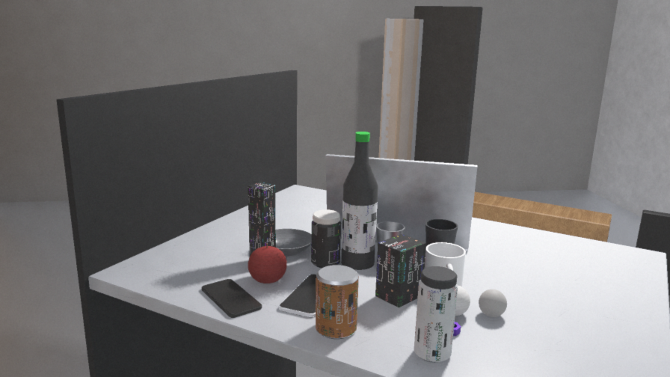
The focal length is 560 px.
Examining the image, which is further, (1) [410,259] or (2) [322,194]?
(2) [322,194]

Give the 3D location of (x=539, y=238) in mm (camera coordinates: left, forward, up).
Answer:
(-528, 1444, -130)

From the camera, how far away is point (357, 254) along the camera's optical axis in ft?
4.036

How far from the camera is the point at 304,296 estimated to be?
1099 millimetres

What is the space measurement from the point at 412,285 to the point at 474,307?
0.128 meters

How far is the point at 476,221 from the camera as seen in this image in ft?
5.107

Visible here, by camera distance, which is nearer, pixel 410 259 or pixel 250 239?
pixel 410 259

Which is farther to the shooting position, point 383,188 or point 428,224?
point 383,188

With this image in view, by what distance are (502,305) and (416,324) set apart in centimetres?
21.1

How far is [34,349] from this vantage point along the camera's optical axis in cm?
241.5

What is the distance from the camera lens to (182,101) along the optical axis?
1.339 metres

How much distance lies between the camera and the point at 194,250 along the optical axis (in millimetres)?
1323

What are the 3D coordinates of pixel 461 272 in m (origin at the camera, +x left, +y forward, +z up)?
(-0.256, 1.129, -0.170)

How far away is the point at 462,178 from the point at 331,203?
0.321m

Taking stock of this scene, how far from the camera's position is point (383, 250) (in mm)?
1083

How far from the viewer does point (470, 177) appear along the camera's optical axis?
1269 millimetres

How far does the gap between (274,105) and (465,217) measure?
27.14 inches
